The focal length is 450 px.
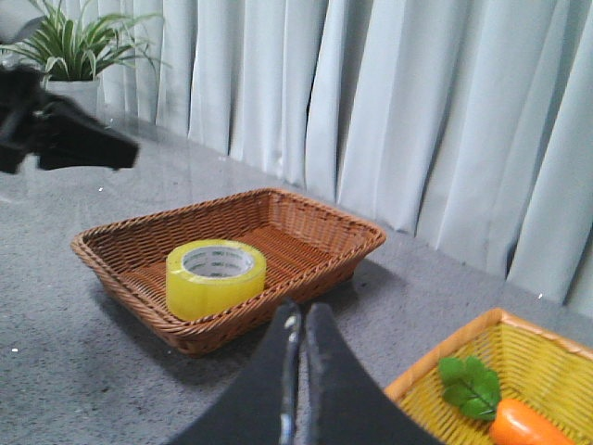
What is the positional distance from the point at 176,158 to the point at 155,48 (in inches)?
14.70

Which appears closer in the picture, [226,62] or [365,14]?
[365,14]

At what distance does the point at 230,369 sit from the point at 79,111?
0.27 meters

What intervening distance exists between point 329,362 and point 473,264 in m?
0.67

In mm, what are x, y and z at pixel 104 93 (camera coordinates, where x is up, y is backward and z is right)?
(398, -1521, -651)

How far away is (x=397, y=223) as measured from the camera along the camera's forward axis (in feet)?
2.60

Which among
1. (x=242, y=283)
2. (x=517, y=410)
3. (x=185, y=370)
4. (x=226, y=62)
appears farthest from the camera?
(x=226, y=62)

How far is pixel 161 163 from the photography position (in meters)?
1.01

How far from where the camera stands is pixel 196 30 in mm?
1125

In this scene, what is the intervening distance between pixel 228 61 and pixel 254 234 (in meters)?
0.53

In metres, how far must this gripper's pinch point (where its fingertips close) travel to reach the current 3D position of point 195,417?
0.32

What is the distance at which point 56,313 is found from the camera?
0.50m

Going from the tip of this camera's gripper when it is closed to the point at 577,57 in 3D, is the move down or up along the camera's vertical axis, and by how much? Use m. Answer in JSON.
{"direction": "up", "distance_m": 0.216}

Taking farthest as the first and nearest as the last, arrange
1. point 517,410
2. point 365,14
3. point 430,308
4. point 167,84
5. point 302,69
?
point 167,84
point 302,69
point 365,14
point 430,308
point 517,410

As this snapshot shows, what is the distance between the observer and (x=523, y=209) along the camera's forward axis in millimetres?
628

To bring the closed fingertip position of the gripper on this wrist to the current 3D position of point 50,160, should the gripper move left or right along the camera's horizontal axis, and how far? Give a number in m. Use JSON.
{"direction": "left", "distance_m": 0.195}

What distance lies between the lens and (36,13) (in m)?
0.34

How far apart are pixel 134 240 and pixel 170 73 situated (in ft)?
2.56

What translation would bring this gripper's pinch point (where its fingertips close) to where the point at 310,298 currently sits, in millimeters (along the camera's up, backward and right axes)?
(-76, -451, 13)

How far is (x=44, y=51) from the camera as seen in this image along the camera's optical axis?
1061mm

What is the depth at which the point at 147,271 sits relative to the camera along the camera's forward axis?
57.2 cm

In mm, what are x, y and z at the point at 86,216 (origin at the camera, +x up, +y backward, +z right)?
(-6, -729, -341)

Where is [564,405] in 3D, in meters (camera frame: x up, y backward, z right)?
(-0.175, -0.416, 0.241)

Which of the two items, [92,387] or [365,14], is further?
[365,14]

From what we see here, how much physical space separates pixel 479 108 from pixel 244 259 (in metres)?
0.38

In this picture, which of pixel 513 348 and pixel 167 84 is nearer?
pixel 513 348

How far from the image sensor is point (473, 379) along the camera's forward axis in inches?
15.49
